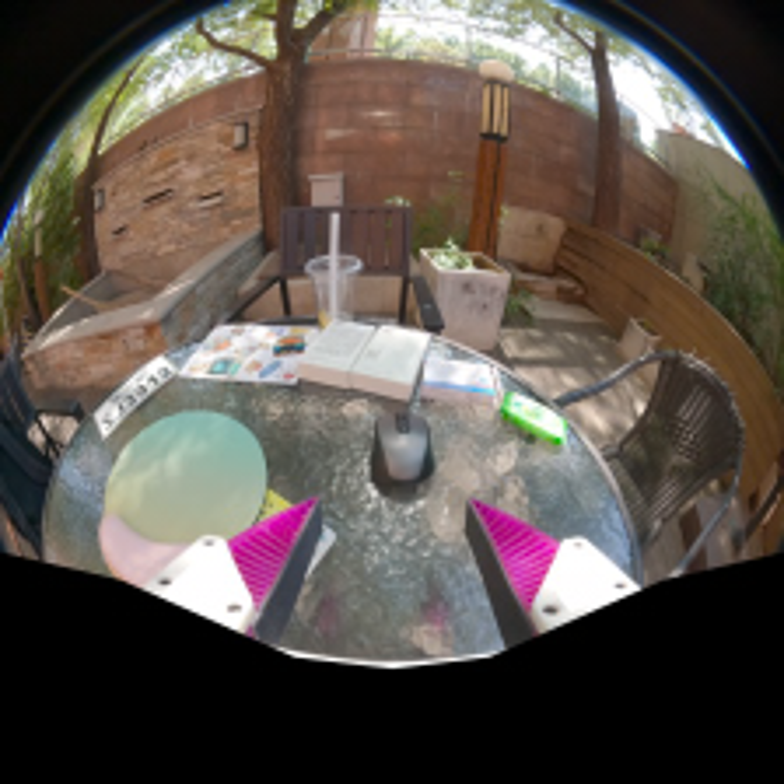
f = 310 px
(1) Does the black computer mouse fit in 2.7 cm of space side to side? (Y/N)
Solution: N
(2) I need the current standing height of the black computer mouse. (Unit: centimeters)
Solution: 3.3 cm
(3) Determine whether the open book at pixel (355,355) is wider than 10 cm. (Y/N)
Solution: Y
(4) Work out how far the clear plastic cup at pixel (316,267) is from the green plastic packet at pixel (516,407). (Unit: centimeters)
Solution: 36.3 cm
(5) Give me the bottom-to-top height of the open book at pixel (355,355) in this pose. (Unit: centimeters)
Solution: 2.6 cm
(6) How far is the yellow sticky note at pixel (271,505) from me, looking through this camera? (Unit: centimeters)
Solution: 25.8 cm
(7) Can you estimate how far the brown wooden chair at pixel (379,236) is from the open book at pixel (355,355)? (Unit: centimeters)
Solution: 79.3 cm
